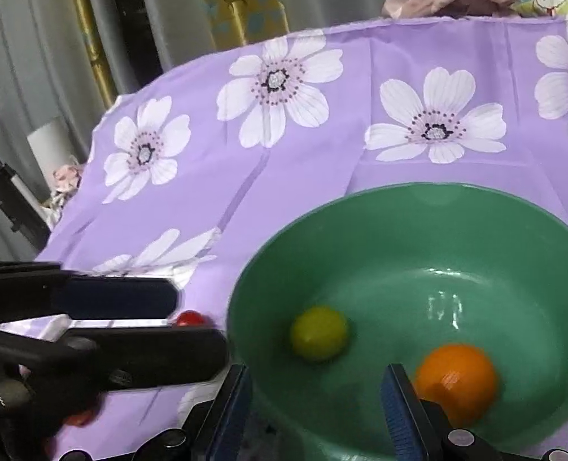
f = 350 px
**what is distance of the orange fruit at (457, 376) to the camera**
14.0 cm

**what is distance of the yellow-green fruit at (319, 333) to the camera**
20.8 cm

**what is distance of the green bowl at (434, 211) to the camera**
24.1 cm

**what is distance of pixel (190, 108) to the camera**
67.5 cm

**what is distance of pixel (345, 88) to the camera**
57.2 cm

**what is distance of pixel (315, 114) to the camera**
59.2 cm

